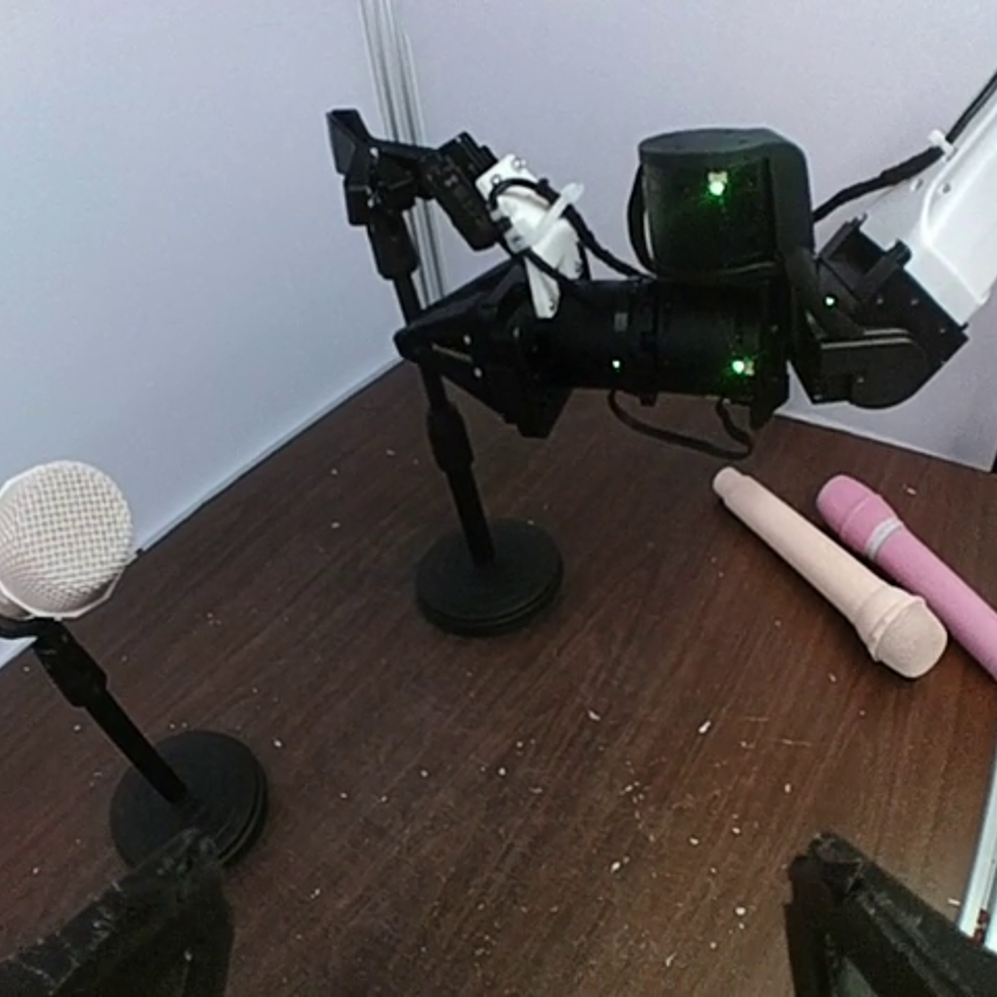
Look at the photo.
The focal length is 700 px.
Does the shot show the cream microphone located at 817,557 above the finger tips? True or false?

true

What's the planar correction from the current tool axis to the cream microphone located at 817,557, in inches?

right by 8.5 in, then down by 4.9 in

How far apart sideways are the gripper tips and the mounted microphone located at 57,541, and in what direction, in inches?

left by 5.1 in

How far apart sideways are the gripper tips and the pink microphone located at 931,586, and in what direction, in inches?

right by 11.5 in

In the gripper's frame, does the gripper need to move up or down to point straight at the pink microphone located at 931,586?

down

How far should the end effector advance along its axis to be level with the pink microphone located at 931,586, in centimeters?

30.3 cm

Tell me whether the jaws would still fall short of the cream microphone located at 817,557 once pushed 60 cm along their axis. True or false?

false

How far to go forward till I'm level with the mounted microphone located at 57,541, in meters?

0.093 m

